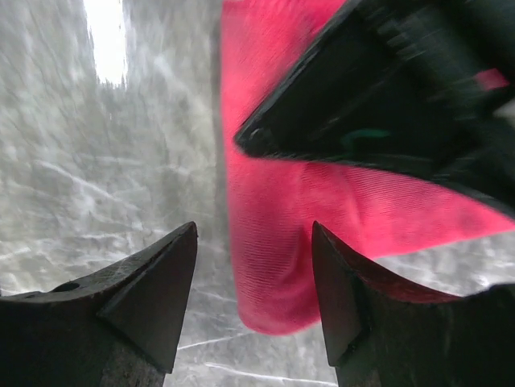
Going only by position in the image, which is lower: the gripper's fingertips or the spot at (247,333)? The spot at (247,333).
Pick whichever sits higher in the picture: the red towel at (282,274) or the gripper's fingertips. The gripper's fingertips.
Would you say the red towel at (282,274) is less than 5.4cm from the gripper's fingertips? Yep.
